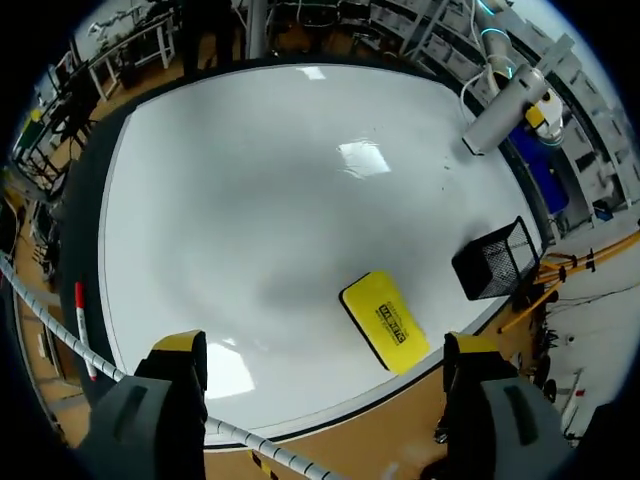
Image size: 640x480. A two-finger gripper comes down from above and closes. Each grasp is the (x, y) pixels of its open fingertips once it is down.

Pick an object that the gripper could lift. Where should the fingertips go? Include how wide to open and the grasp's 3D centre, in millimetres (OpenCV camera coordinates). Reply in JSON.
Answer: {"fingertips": [[351, 351], [415, 305]], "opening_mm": 89, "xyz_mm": [64, 88, 205]}

